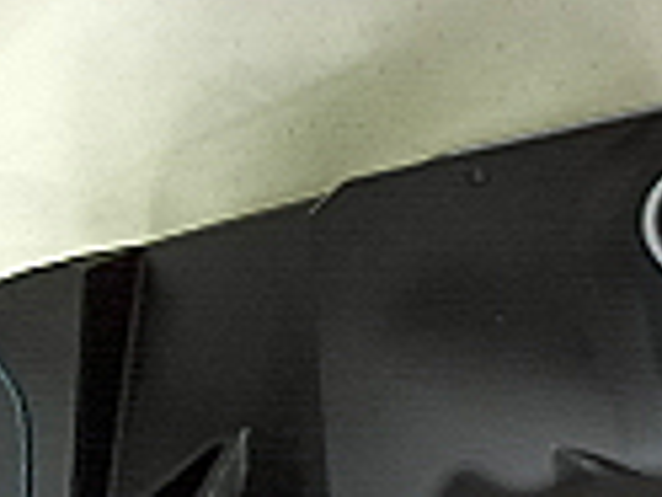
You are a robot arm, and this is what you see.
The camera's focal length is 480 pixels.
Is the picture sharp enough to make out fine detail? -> No, it is blurry and low in resolution, so fine detail is lost.
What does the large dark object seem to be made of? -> It looks like smooth plastic, perhaps a thin film or moulded piece.
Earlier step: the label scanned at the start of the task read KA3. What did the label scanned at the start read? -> KA3
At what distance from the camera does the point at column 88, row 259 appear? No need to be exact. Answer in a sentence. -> The point at column 88, row 259 sits 37 cm from the camera.
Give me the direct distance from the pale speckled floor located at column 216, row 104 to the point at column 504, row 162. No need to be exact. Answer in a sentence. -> The pale speckled floor located at column 216, row 104 and the point at column 504, row 162 sit about 52 cm from each other.
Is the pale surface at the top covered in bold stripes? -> No, it has small specks.
